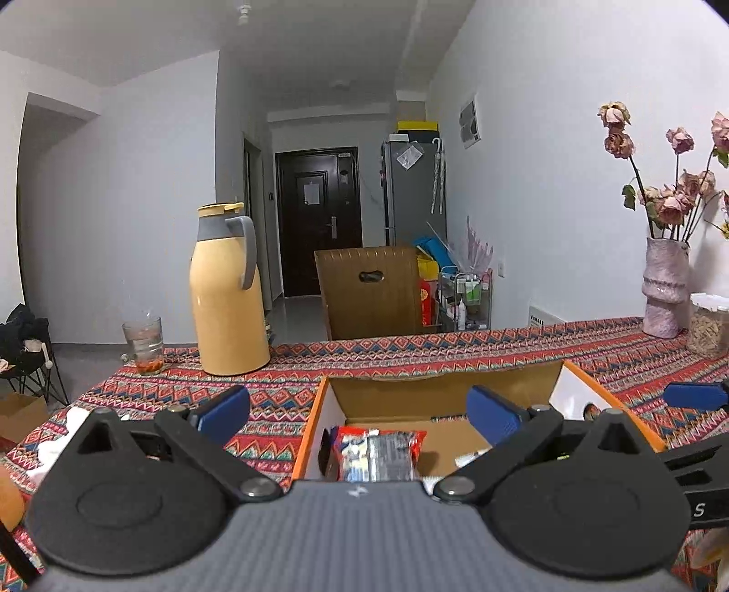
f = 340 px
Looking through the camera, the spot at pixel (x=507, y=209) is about 1.8 meters away.
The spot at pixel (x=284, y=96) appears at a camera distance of 3.7 meters.
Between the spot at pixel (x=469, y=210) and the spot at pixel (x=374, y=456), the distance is 2.5 meters.
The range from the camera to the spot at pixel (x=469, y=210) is 2.4 meters.
